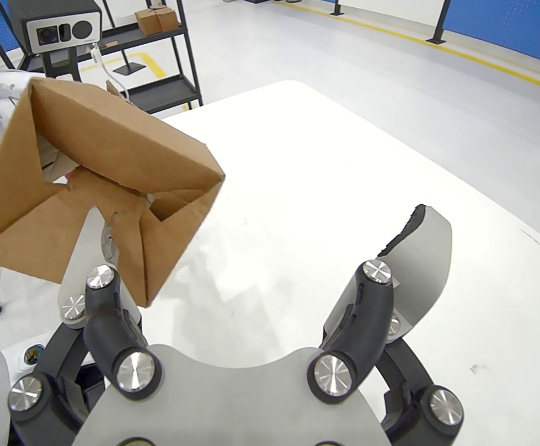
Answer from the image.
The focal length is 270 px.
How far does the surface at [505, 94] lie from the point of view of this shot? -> around 184.3 cm
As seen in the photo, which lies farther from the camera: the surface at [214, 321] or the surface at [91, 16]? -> the surface at [214, 321]
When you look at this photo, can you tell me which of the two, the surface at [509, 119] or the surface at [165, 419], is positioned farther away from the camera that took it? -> the surface at [509, 119]
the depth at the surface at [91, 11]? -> around 20.2 cm
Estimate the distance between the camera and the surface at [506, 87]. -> around 190.2 cm
